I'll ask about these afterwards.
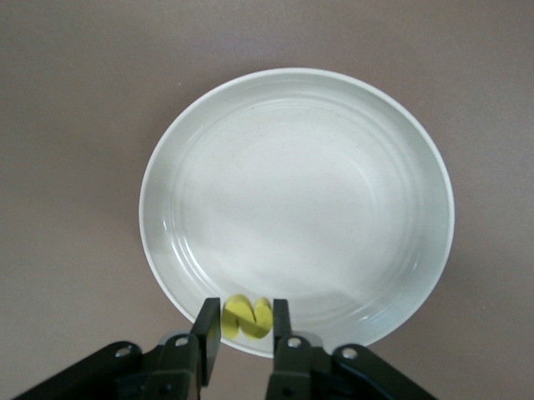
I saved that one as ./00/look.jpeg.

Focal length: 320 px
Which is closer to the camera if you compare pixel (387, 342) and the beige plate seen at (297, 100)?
The beige plate seen at (297, 100)

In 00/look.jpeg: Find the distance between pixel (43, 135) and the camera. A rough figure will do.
23 centimeters

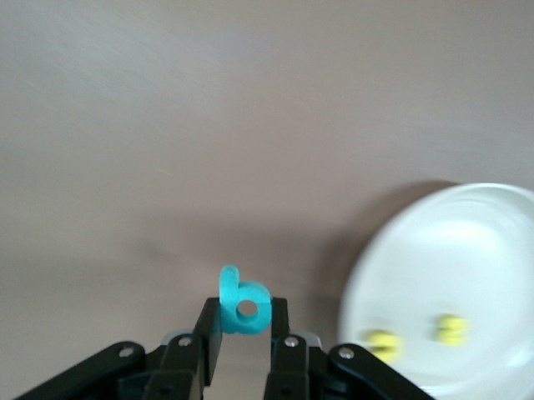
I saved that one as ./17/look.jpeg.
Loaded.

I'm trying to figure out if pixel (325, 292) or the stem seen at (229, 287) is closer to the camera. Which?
The stem seen at (229, 287)

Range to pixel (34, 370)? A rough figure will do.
22 centimeters

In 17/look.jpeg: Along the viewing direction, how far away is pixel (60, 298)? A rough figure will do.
21 centimeters

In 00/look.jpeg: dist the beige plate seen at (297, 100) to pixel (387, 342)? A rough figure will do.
20 centimeters

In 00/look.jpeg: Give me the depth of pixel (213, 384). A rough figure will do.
28 centimeters

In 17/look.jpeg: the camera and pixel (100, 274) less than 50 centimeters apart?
Yes

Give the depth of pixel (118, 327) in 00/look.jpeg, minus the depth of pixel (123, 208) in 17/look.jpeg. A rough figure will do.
6 centimeters

